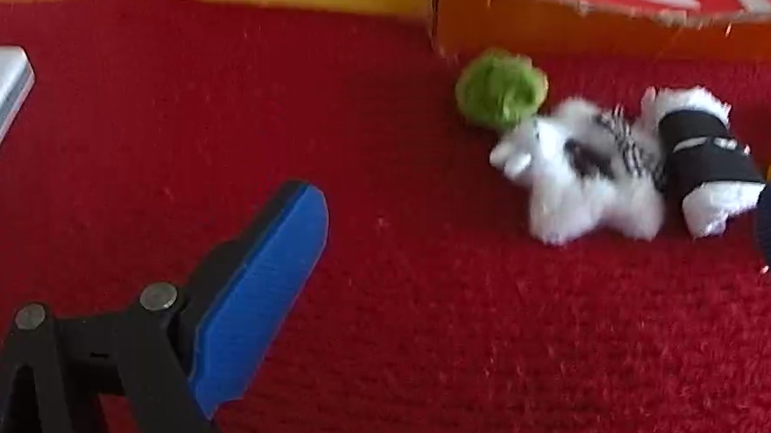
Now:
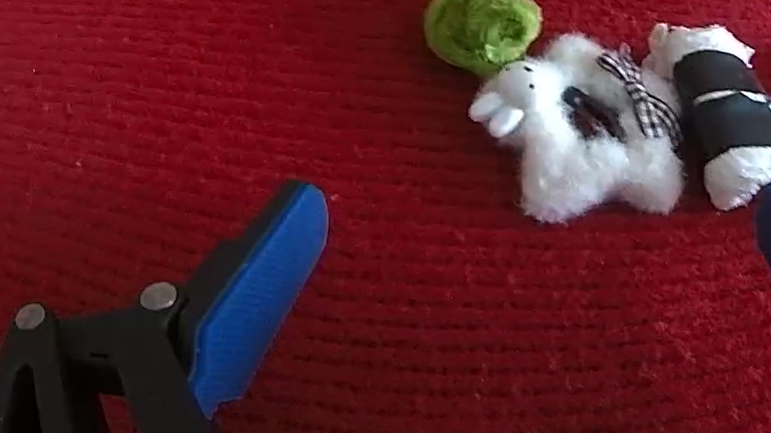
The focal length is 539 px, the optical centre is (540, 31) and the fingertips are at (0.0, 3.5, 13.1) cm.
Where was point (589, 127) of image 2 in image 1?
[585, 169]
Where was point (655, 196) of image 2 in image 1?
[639, 224]
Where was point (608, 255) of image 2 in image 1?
[599, 269]
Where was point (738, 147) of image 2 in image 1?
[708, 183]
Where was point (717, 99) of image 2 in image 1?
[693, 146]
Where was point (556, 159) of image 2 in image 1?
[557, 192]
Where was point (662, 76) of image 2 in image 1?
[650, 130]
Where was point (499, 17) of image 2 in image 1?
[513, 83]
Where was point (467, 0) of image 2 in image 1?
[488, 72]
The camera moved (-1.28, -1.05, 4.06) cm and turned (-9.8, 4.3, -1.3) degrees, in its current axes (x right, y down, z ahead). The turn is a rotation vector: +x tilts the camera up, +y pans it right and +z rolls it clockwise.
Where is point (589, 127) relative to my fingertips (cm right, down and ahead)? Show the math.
Match in image 1: (585, 169)
Lens distortion: small
Without the rotation = (585, 169) rotated by (9.8, -4.3, 1.3) degrees = (542, 74)
Parallax in y = 74 - 127 = -53 px
Pixels from centre = 74 - 31 = 43 px
Depth = (focal length * move down - pixels from centre * move ahead) / parallax = (539 * (-1.05) - 43 * 4.06) / (-53) = (-565.95 - 174.58) / (-53) = -740.53 / (-53) = 14.0 cm
Right of the camera = (x - centre x) * depth / focal length = (589 - 540) * 14.0 / 539 = 1.3 cm
Down from the camera = (y - centre y) * depth / focal length = (127 - 31) * 14.0 / 539 = 2.5 cm
Offset = (right, down, depth) - fingertips = (1.3, 2.5, 14.0) - (0.0, 3.5, 13.1) = (1.3, -1.0, 0.9) cm
Is that point where the fingertips would close? maybe
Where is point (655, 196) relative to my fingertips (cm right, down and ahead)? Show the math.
Match in image 1: (639, 224)
Lens distortion: small
Without the rotation = (639, 224) rotated by (9.8, -4.3, 1.3) degrees = (591, 125)
Parallax in y = 125 - 196 = -71 px
Pixels from centre = 125 - 31 = 94 px
Depth = (focal length * move down - pixels from centre * move ahead) / parallax = (539 * (-1.05) - 94 * 4.06) / (-71) = (-565.95 - 381.64) / (-71) = -947.59 / (-71) = 13.3 cm
Right of the camera ~ 3.0 cm
Down from the camera ~ 4.3 cm
Offset = (right, down, depth) - fingertips = (3.0, 4.3, 13.3) - (0.0, 3.5, 13.1) = (3.0, 0.8, 0.2) cm
Is that point where the fingertips would close? maybe
